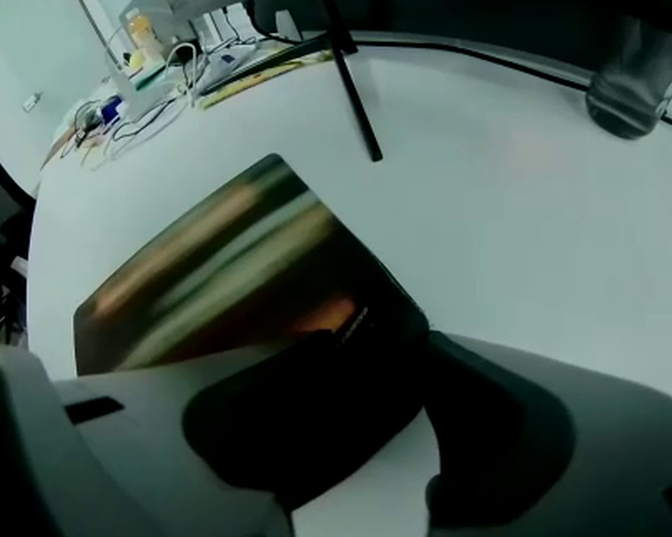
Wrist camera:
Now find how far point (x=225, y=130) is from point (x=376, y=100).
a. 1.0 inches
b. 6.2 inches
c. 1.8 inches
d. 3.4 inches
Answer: b
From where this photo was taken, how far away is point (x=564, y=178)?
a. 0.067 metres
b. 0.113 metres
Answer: b
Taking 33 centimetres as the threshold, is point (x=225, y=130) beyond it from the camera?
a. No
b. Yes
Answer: a
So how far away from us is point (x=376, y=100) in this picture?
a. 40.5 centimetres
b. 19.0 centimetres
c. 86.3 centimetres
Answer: b
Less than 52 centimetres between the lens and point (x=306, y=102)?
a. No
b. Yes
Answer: b
